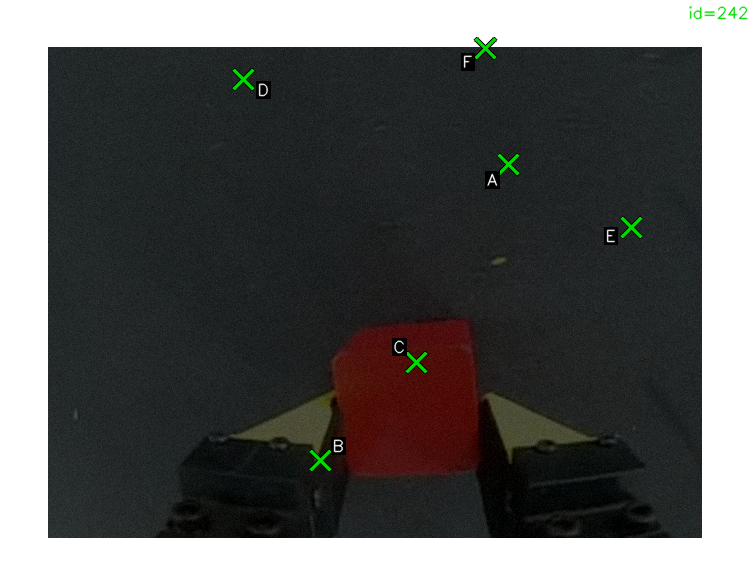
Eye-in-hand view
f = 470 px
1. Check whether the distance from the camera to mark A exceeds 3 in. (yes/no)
Yes.
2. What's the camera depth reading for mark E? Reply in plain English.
The z-distance from the camera to mark E is 4.3 in.
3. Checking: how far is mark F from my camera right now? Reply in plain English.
The camera is separated from mark F by 4.4 in.
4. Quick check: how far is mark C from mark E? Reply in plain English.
The straight-line distance between mark C and mark E is 2.6 in.
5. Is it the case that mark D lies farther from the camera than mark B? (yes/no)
Yes.
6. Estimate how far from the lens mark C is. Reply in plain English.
The depth of mark C is 3.8 in.
